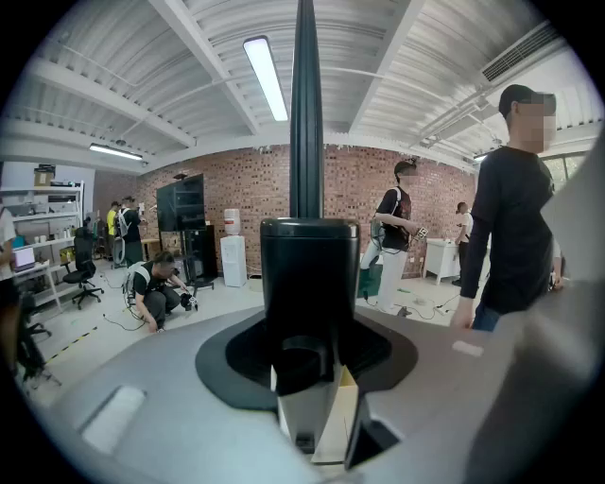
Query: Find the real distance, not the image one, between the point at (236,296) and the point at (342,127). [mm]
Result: About 3125 millimeters
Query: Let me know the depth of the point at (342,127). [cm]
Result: About 198.7 centimeters
